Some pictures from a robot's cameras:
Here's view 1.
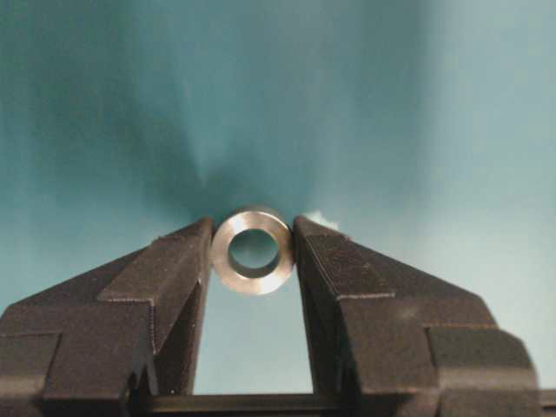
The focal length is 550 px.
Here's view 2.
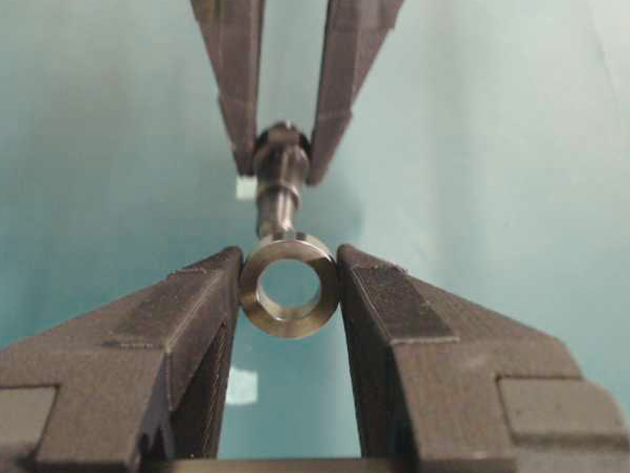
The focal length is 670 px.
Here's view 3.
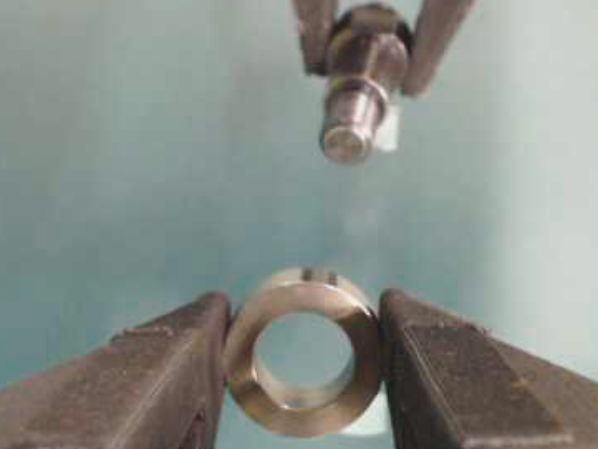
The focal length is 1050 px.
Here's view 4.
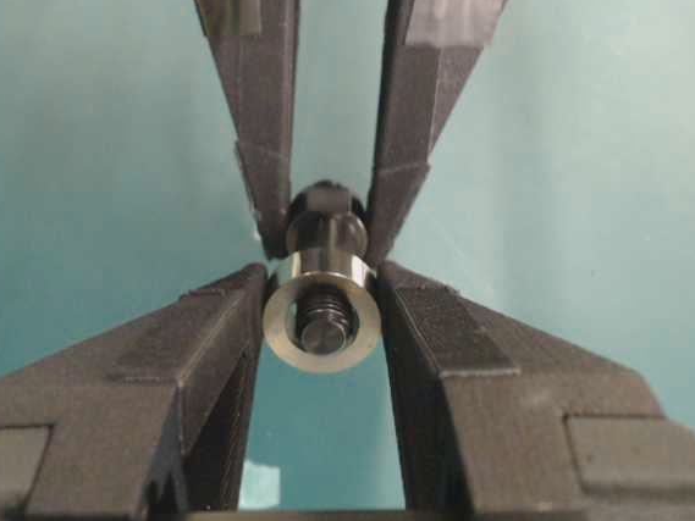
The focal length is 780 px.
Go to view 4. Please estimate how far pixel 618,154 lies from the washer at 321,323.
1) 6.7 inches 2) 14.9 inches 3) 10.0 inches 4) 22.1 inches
1
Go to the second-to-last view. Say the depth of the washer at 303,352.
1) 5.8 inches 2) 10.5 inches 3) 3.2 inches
2
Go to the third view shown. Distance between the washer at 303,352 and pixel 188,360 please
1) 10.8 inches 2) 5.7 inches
2
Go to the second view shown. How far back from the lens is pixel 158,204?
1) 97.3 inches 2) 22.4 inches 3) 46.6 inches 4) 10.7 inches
4
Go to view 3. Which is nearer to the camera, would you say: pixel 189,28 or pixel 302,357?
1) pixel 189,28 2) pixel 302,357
2
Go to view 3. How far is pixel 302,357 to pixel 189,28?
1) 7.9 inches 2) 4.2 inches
2
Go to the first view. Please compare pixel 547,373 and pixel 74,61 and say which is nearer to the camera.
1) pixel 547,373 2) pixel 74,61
2
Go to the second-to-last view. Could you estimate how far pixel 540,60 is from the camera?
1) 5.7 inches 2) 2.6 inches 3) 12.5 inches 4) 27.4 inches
3
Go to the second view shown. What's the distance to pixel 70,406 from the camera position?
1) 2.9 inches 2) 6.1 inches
1
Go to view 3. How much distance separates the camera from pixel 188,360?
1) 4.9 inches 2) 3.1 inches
1
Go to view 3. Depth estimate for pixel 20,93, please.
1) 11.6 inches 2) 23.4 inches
1
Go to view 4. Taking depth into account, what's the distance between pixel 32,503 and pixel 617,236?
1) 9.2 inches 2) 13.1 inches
1
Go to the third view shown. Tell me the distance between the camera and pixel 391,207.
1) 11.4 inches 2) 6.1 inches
1
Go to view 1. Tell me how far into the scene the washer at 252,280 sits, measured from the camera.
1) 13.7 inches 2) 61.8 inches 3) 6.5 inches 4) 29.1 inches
3
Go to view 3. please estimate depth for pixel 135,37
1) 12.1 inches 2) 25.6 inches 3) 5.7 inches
1
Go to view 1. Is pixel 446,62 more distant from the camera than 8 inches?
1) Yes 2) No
2
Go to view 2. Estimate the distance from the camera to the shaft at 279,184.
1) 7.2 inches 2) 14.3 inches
1
